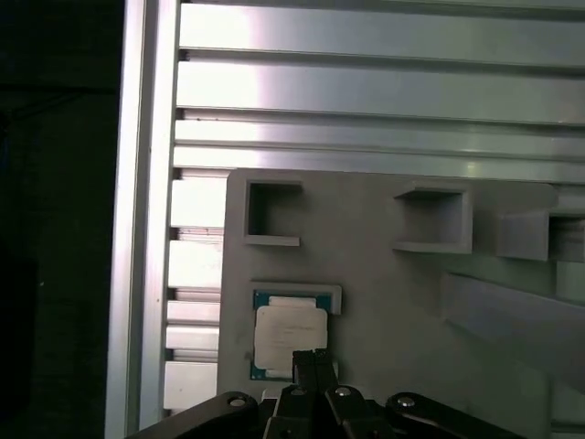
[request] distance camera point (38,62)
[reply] 1070 millimetres
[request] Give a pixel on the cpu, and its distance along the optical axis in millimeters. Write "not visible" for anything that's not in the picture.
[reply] (287,335), 218 millimetres
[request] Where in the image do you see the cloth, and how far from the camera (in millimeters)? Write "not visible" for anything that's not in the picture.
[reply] not visible
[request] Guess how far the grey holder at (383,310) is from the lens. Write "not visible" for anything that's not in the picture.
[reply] 233 millimetres
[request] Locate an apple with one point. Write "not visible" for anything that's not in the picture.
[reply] not visible
